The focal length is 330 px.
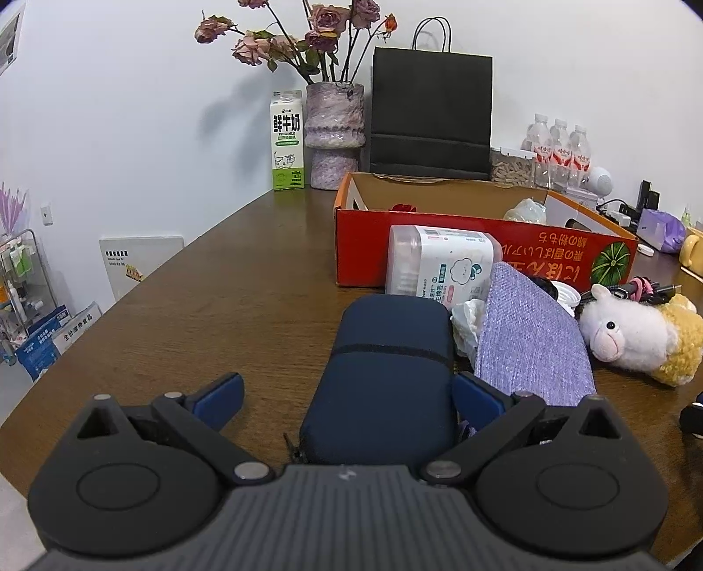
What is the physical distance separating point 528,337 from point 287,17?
34.38 inches

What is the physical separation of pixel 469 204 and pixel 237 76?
2.223ft

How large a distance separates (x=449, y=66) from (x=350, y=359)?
2.161 ft

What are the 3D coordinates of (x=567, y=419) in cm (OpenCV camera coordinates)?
(6.5, 3.7, 7.7)

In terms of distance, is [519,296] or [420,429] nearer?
[420,429]

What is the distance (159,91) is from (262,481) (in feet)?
3.469

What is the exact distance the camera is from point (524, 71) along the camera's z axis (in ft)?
1.924

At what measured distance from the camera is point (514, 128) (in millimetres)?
665

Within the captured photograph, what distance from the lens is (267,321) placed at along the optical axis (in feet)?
0.823

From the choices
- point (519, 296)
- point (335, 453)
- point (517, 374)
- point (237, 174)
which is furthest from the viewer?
point (237, 174)

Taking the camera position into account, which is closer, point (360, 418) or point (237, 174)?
point (360, 418)

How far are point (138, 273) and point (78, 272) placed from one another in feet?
1.375

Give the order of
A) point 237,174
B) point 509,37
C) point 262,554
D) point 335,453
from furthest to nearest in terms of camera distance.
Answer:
point 237,174 → point 509,37 → point 335,453 → point 262,554

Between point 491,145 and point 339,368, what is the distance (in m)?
0.759

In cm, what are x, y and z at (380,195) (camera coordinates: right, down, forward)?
(4.8, -14.7, 47.3)

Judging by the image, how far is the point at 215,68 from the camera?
0.676 metres

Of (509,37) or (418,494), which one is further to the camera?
(509,37)

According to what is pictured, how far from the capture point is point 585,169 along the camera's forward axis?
62.8cm

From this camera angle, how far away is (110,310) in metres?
0.262

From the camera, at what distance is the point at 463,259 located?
226 mm

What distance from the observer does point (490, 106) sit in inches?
21.88

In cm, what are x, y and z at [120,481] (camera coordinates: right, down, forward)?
(-4.5, 3.7, 4.5)

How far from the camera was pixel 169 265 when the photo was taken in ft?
1.146
